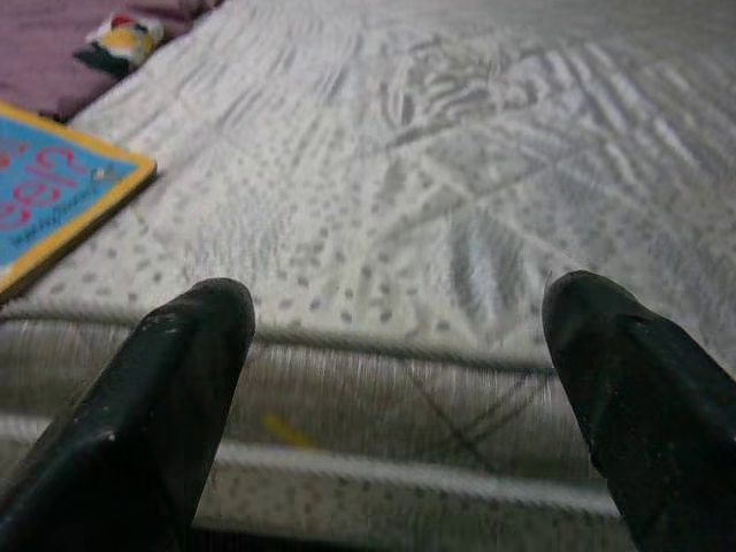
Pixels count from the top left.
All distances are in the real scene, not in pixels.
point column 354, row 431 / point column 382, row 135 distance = 10.6 inches
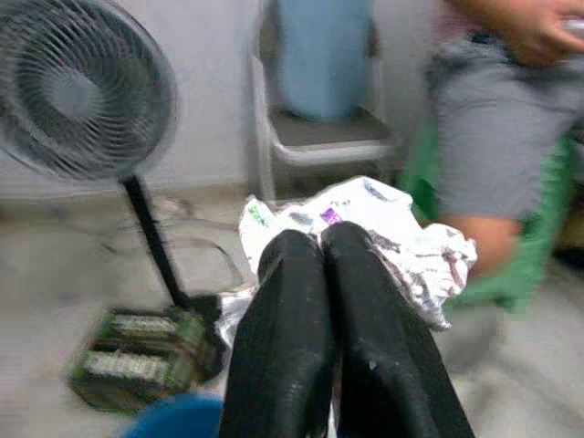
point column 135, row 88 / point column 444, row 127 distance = 20.9 inches
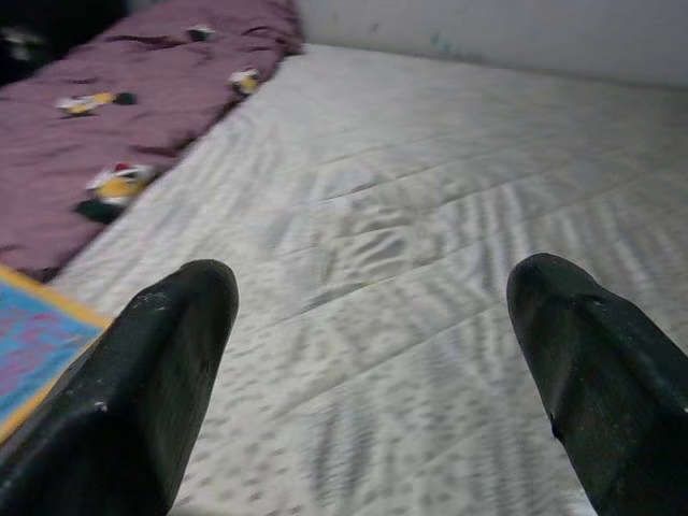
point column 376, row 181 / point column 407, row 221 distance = 4.6 inches
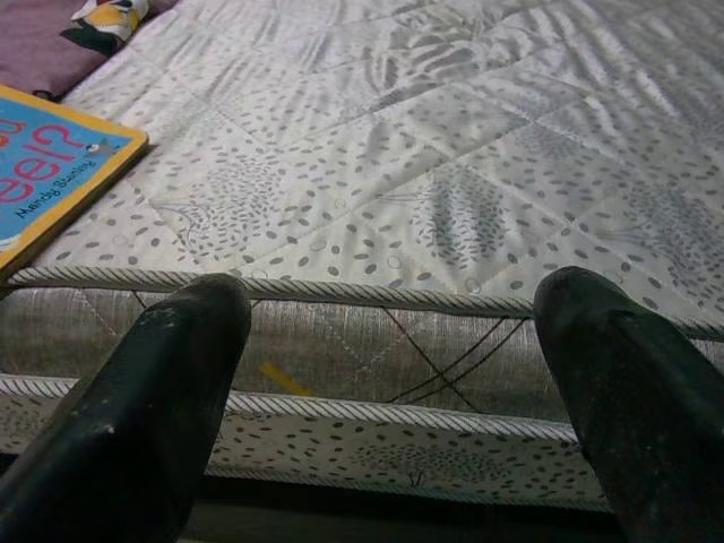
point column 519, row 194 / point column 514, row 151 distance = 2.2 inches
